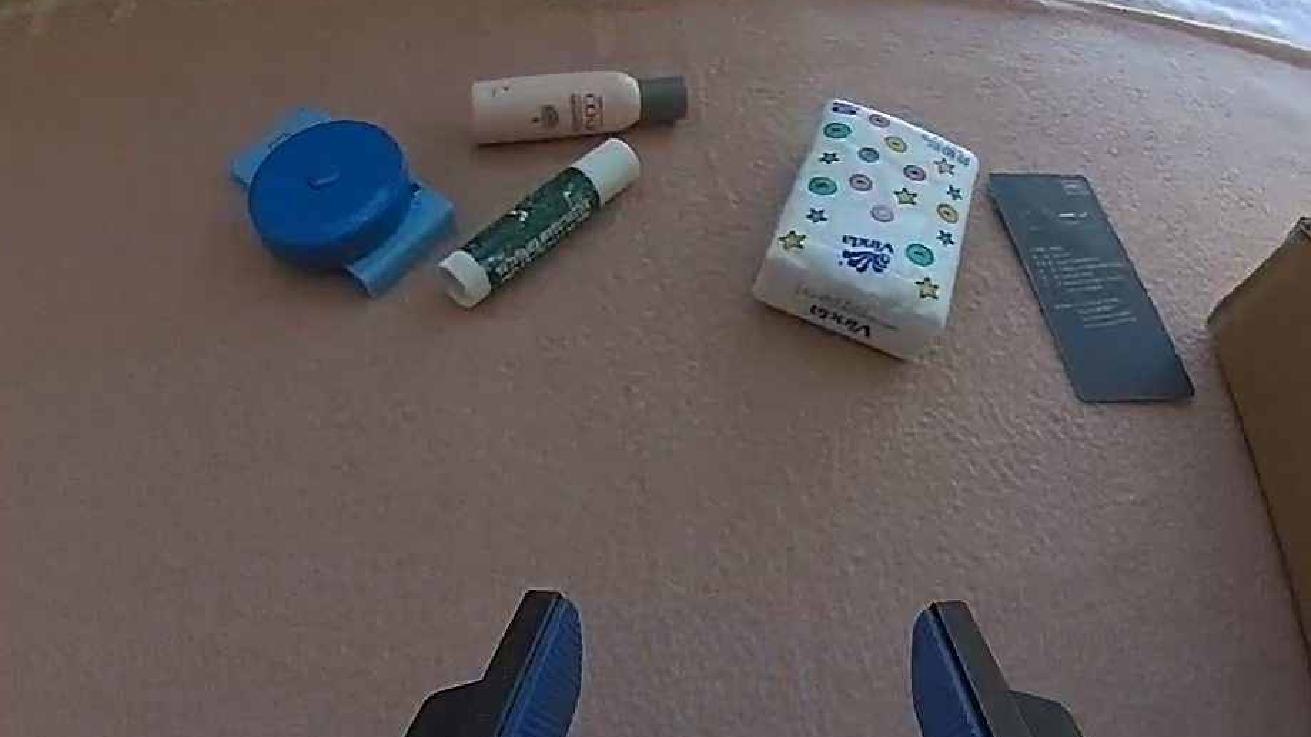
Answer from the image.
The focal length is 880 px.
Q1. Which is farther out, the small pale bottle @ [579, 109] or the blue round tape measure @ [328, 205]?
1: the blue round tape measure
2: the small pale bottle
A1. 2

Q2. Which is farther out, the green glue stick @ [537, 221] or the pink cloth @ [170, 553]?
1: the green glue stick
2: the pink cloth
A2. 1

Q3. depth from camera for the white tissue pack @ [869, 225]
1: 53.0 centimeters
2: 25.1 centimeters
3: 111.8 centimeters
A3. 2

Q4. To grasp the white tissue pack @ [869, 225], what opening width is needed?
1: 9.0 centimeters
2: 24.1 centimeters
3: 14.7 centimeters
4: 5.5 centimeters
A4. 4

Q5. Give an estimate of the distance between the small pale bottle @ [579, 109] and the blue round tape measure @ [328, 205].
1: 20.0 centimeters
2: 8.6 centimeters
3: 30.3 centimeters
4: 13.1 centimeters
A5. 2

